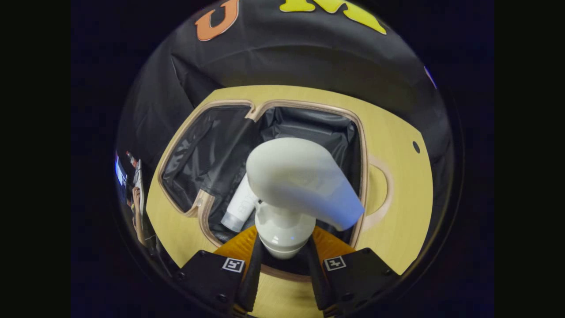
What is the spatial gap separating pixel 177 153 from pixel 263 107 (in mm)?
286

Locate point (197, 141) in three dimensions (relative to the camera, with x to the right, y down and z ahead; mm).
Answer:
(-229, -99, 350)

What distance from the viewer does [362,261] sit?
6.1 cm

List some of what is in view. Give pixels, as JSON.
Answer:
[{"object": "white pump bottle", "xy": [300, 181]}, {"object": "suitcase handle", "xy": [389, 190]}, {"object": "white tube", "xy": [241, 205]}]

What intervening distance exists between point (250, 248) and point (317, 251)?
48 mm

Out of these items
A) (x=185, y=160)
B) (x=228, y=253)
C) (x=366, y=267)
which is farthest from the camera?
(x=185, y=160)

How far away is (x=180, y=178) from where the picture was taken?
31.2cm

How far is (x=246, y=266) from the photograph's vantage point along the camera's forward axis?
0.071m

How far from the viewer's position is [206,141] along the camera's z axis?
349mm

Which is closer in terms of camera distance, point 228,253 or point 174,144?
point 228,253

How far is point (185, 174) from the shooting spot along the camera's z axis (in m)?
0.316

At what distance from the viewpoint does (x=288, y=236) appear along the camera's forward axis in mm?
89

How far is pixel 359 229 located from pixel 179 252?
406mm

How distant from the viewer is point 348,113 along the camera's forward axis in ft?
0.891

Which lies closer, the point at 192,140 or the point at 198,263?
the point at 198,263

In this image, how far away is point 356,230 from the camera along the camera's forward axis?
6.86 inches

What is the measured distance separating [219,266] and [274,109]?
0.360 metres

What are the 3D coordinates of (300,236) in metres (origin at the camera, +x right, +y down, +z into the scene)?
(0.014, 0.050, 0.091)
